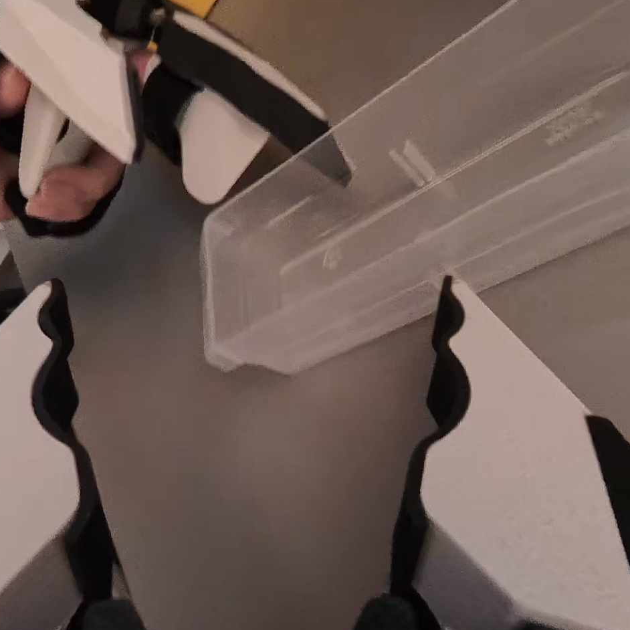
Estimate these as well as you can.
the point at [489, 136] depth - 17.2 centimetres
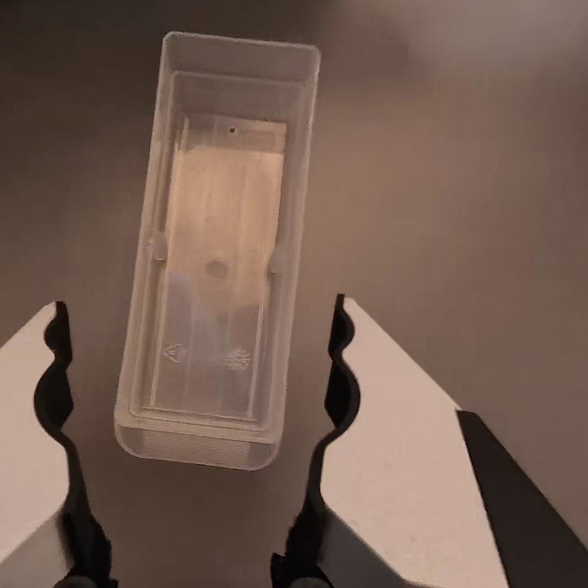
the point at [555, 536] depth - 7.2 centimetres
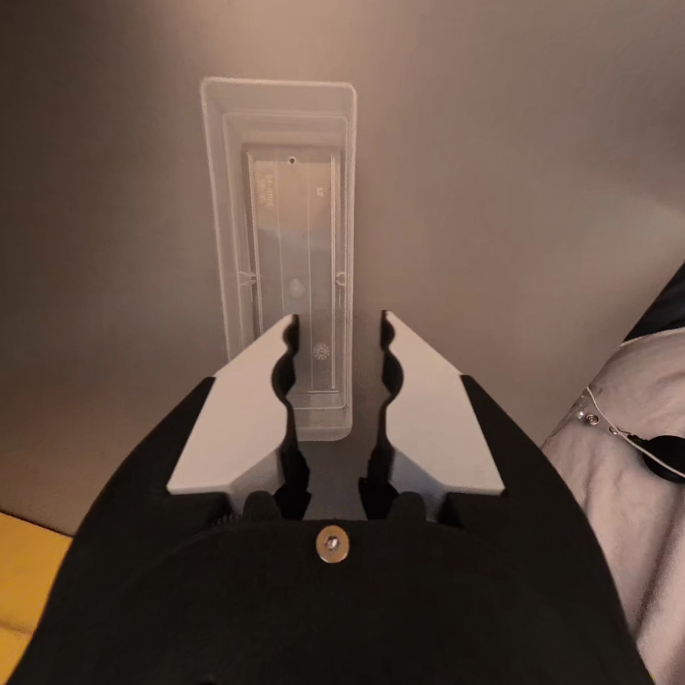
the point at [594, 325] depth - 17.6 centimetres
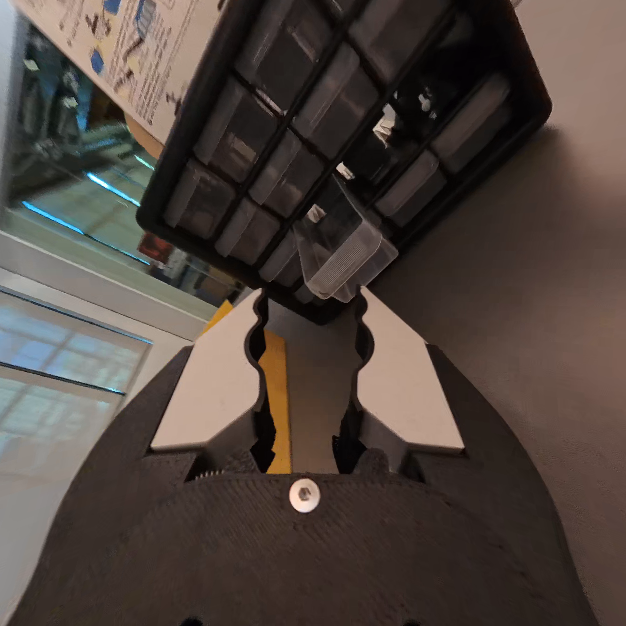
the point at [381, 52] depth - 17.0 centimetres
